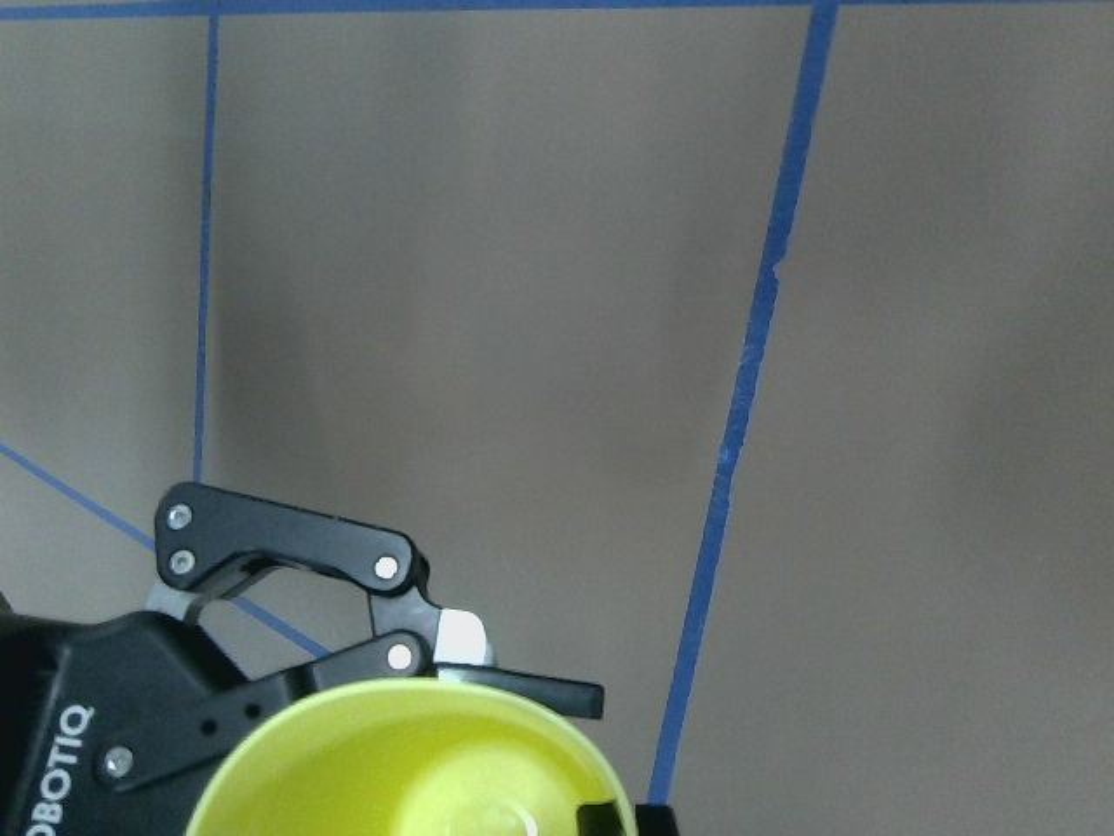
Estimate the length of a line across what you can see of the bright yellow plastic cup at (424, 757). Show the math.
Actual span ≈ 6.7 cm
Opposite edges: (230, 757), (603, 757)
Span in the image = 603 - 230 = 373 px
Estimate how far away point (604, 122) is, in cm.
36.1
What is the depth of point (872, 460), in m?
0.312
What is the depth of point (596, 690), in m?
0.169
